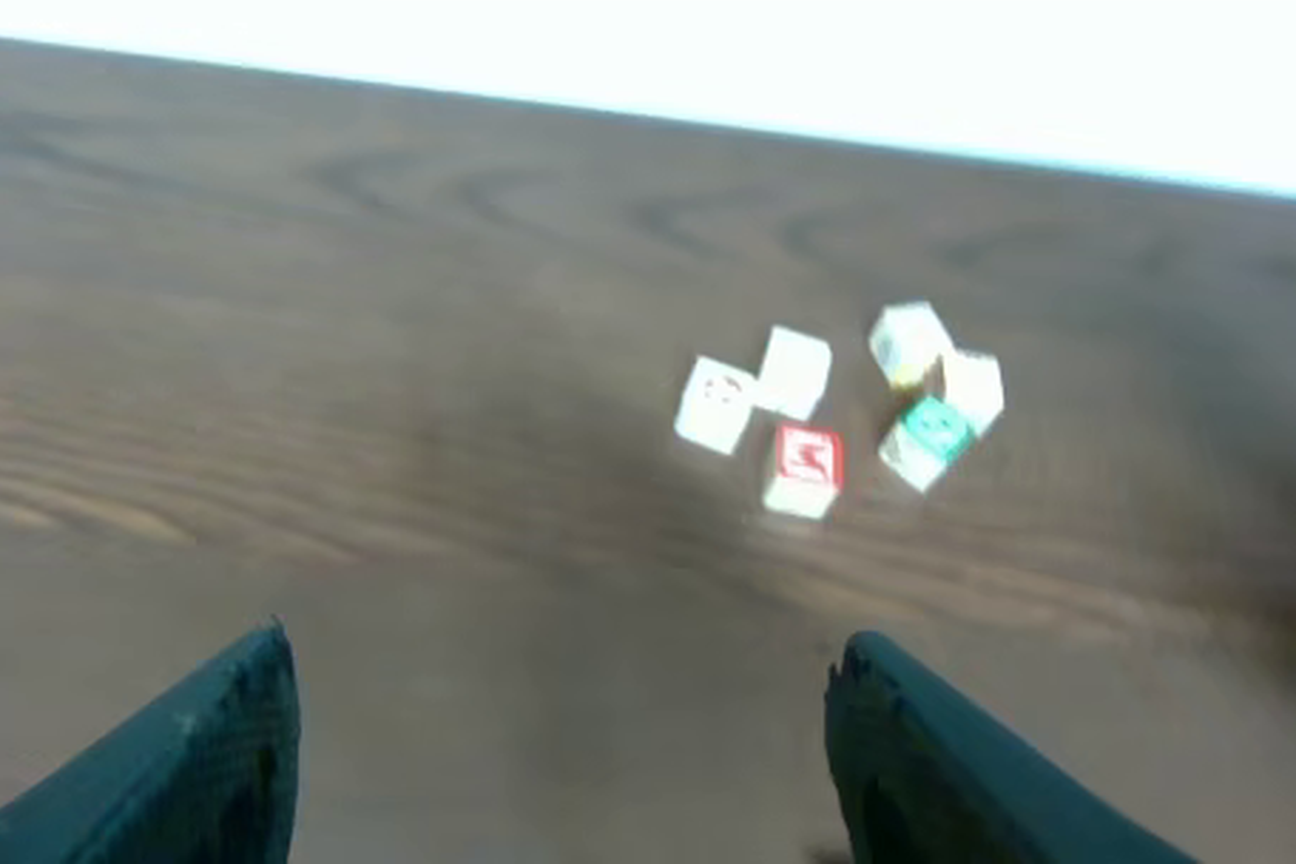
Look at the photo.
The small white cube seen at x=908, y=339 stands 0.030 m high.
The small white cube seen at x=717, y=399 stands 0.031 m high.
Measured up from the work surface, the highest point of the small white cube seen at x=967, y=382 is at 0.030 m.
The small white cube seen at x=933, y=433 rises 0.031 m from the work surface.
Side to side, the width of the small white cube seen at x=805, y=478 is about 0.035 m.
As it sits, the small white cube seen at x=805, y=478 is 0.031 m tall.
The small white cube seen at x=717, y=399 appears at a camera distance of 0.457 m.
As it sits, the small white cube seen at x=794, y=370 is 0.031 m tall.
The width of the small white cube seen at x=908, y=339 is 0.039 m.
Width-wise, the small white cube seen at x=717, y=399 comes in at 0.035 m.
